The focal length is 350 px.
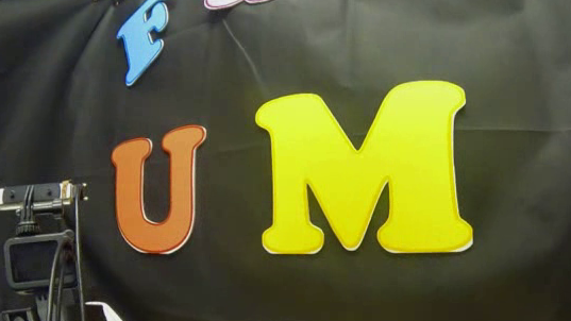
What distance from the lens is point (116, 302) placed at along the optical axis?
854mm

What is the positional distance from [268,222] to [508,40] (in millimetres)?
578

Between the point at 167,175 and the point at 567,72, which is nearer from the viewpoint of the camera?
the point at 567,72

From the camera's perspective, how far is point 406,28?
0.568m

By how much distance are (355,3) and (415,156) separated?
15.47 inches

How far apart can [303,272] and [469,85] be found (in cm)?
46.8

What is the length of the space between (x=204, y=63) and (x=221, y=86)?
0.104m

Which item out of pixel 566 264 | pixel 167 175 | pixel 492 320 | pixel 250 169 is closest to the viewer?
pixel 566 264

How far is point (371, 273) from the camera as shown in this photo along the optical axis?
0.513 meters

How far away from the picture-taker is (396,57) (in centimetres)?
56.3

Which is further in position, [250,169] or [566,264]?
[250,169]

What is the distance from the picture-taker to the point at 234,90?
71.4 cm

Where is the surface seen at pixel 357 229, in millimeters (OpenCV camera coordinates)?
(117, 126, 530)

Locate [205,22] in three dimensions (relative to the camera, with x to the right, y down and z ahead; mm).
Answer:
(-227, -407, 797)

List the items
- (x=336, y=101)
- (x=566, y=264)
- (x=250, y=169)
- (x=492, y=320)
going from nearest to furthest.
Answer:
(x=566, y=264) → (x=492, y=320) → (x=336, y=101) → (x=250, y=169)

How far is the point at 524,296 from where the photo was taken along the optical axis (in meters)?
0.397

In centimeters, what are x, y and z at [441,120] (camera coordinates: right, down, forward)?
(24.2, -8.1, 50.1)

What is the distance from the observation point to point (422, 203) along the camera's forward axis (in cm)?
48.8

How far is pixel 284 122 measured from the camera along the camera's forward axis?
63.3 centimetres

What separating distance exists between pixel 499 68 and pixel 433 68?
0.374 feet

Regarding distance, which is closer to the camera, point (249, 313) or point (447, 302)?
point (447, 302)

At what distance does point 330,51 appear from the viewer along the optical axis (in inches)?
24.53

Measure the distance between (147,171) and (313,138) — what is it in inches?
17.71
